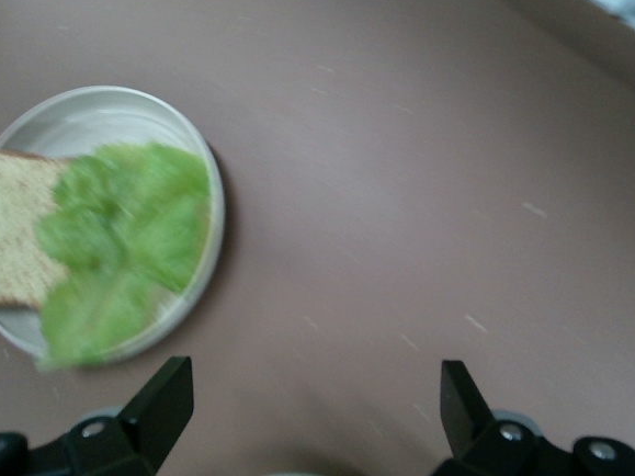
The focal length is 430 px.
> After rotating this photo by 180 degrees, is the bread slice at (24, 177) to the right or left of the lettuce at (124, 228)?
right
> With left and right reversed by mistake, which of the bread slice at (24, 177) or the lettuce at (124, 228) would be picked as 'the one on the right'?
the bread slice
